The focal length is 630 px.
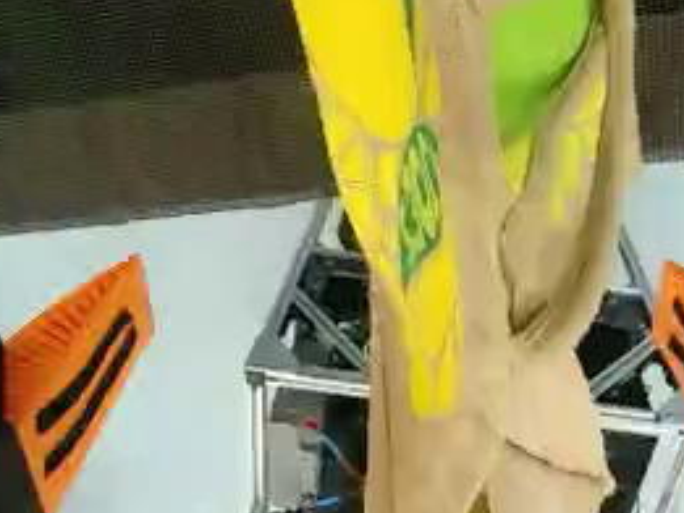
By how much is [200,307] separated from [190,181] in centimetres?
99.1

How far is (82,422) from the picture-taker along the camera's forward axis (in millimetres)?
156

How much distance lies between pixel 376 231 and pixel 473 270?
0.192m

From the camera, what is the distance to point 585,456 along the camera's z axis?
0.280 metres

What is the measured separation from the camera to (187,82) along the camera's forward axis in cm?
49.4

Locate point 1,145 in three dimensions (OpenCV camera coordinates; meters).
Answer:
(-0.289, -0.097, 0.559)

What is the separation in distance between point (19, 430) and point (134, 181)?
45.0 centimetres

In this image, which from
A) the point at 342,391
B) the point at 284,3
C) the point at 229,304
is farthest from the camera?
the point at 229,304

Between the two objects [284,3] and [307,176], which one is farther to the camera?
[307,176]

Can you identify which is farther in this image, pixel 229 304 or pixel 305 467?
pixel 229 304

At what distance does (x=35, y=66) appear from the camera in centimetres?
50.9

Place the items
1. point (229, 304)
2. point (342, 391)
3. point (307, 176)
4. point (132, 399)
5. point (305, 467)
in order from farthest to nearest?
point (132, 399)
point (229, 304)
point (305, 467)
point (342, 391)
point (307, 176)

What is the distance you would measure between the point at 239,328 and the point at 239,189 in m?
1.010

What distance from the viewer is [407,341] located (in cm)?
36.5

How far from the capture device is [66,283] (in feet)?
5.033

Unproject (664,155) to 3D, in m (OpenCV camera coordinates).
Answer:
(0.249, -0.076, 0.457)

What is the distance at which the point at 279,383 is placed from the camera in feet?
2.402

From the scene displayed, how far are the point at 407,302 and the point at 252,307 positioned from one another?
3.739 feet

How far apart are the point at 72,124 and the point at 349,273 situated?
0.432 meters

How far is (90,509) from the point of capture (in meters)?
1.957

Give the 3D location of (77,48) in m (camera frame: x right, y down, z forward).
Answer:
(-0.206, -0.163, 0.493)

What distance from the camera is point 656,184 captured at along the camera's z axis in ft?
3.688

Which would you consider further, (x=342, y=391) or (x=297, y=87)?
(x=342, y=391)
